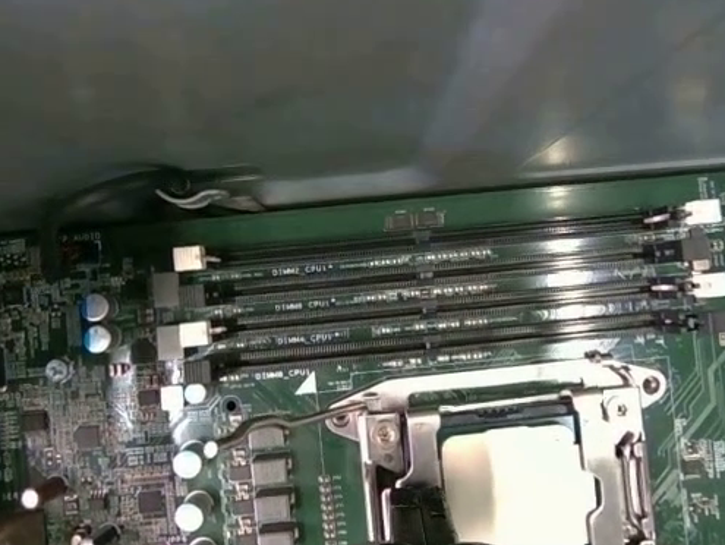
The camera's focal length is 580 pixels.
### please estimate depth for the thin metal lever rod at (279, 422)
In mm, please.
Approximately 170mm

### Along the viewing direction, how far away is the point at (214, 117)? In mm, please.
Approximately 99mm

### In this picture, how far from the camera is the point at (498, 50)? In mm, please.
Approximately 79mm

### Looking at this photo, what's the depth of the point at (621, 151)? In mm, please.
Approximately 148mm

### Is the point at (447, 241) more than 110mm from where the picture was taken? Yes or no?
Yes

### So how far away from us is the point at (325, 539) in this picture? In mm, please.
Approximately 172mm

